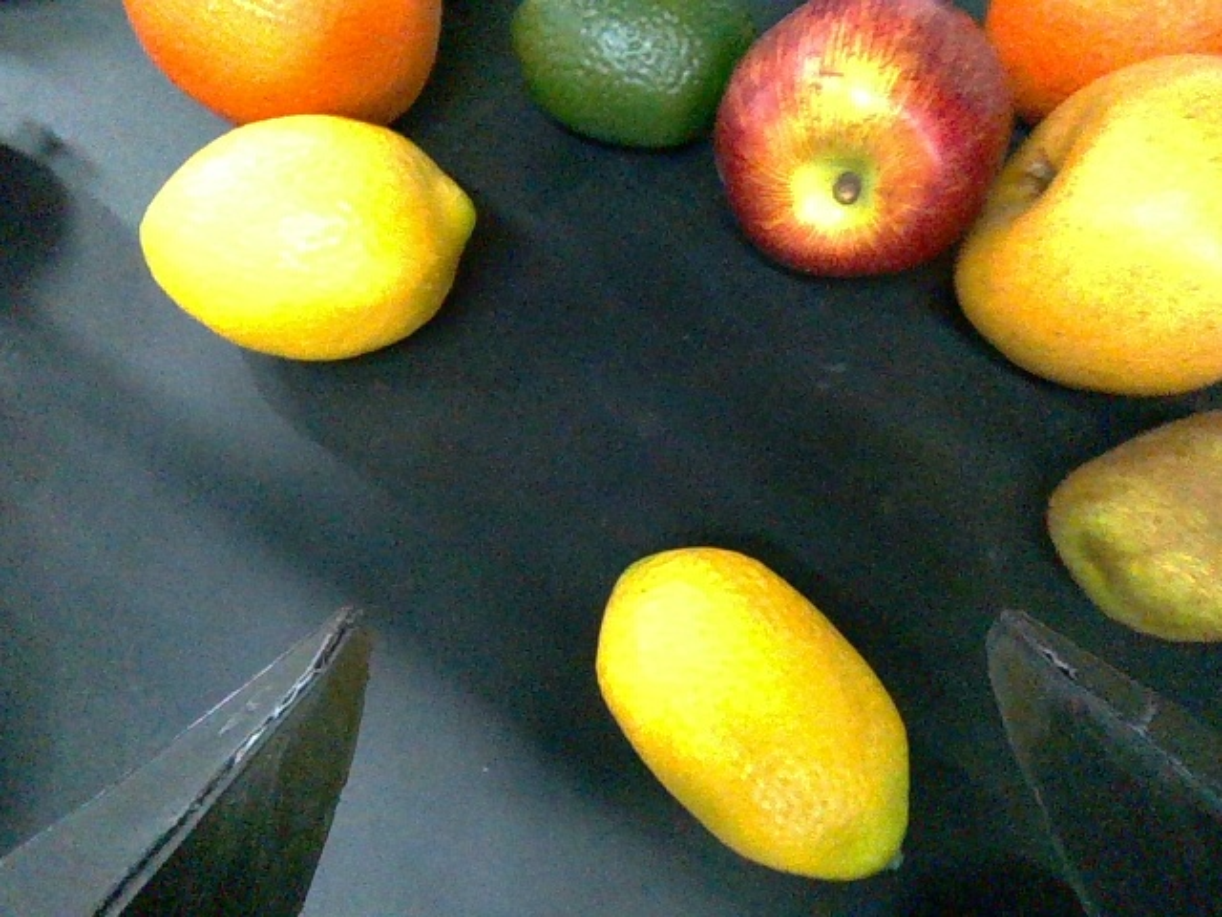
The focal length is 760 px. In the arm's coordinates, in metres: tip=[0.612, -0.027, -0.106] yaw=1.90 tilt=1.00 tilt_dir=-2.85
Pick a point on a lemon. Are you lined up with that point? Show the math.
Lemon: at (755, 707)
Going straight down, the gripper lands at: (620, 721)
Offset right in the picture ≈ 0.027 m
Offset up in the picture ≈ 0.001 m
Picture right, in the arm's axes = (cos(yaw), sin(yaw)) = (cos(1.90), sin(1.90)) = (-0.323, 0.946)
Picture up, in the arm's axes = (-sin(yaw), cos(yaw)) = (-0.946, -0.323)
Move = offset right · picture right + offset up · picture up = 0.027 · (-0.323, 0.946) + 0.001 · (-0.946, -0.323) = (-0.010, 0.025) m
New position = tip + move = (0.612, -0.027) + (-0.010, 0.025) = (0.602, -0.002) m
Length of the move = √((-0.010)² + 0.025²) = 0.027 m
Lined up (within 0.02 m)? 0.027 ≥ 0.02, so no
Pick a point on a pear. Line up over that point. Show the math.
Pear: at (1146, 526)
Going straight down, the gripper lands at: (620, 721)
Offset right in the picture ≈ 0.125 m
Offset up in the picture ≈ 0.045 m
Picture right, in the arm's axes = (cos(yaw), sin(yaw)) = (cos(1.90), sin(1.90)) = (-0.323, 0.946)
Picture up, in the arm's axes = (-sin(yaw), cos(yaw)) = (-0.946, -0.323)
Move = offset right · picture right + offset up · picture up = 0.125 · (-0.323, 0.946) + 0.045 · (-0.946, -0.323) = (-0.083, 0.104) m
New position = tip + move = (0.612, -0.027) + (-0.083, 0.104) = (0.529, 0.077) m
Length of the move = √((-0.083)² + 0.104²) = 0.133 m
Lined up already (within 0.02 m)? 0.133 ≥ 0.02, so no
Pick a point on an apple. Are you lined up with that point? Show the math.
Apple: at (860, 130)
Going straight down, the gripper lands at: (620, 721)
Offset right in the picture ≈ 0.056 m
Offset up in the picture ≈ 0.139 m
Picture right, in the arm's axes = (cos(yaw), sin(yaw)) = (cos(1.90), sin(1.90)) = (-0.323, 0.946)
Picture up, in the arm's axes = (-sin(yaw), cos(yaw)) = (-0.946, -0.323)
Move = offset right · picture right + offset up · picture up = 0.056 · (-0.323, 0.946) + 0.139 · (-0.946, -0.323) = (-0.150, 0.008) m
New position = tip + move = (0.612, -0.027) + (-0.150, 0.008) = (0.462, -0.019) m
Length of the move = √((-0.150)² + 0.008²) = 0.150 m
Lined up (within 0.02 m)? 0.150 ≥ 0.02, so no
